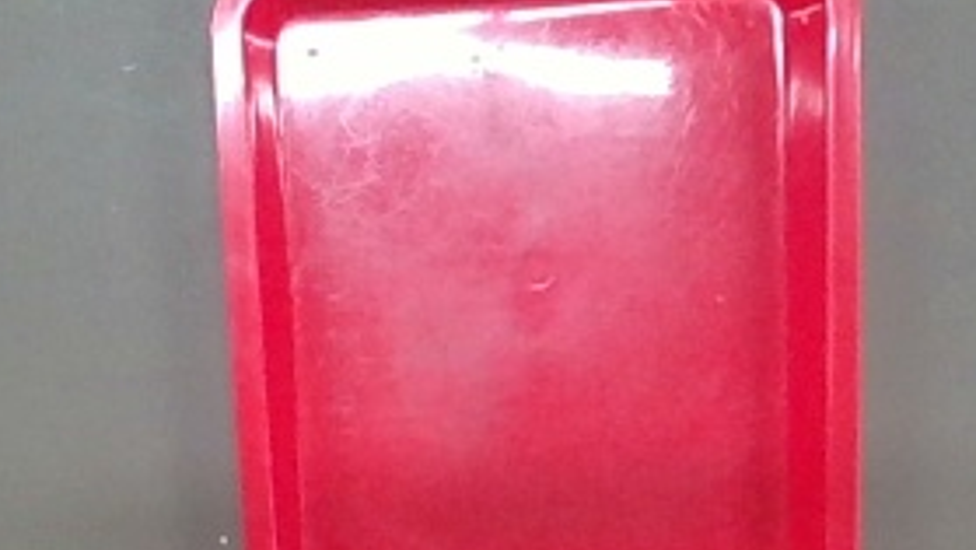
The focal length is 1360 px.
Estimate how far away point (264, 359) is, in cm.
57.3
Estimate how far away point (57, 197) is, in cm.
59.4
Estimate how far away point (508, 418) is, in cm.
60.4
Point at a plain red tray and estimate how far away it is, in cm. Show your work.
Pixel: (533, 366)
Edges: (228, 339), (861, 310)
Size in the image = sqrt((861 - 228)**2 + (339 - 310)**2) = 634 px
Physical size ~ 26.8 cm
Depth = focal length * physical size / size in the image = 1360 * 26.8 / 634 = 57.5 cm
